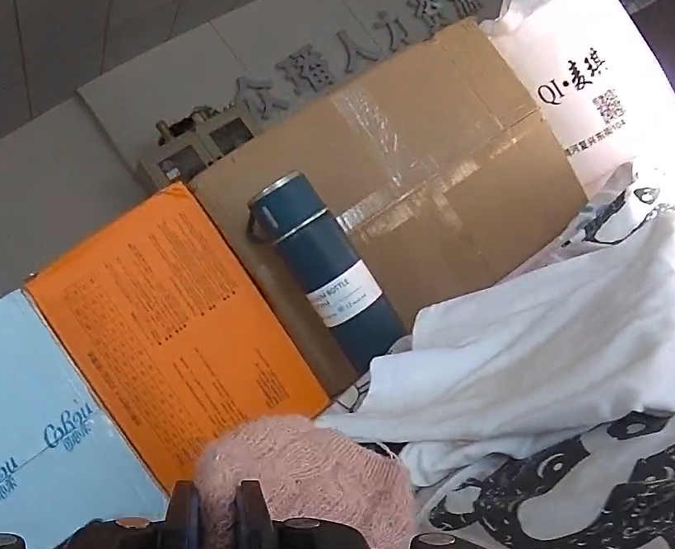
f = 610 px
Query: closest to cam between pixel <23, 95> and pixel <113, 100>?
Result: Pixel <23, 95>.
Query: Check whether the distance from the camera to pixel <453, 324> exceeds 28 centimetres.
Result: Yes.
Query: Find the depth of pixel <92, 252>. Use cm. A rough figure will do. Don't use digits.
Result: Fifty-eight centimetres.
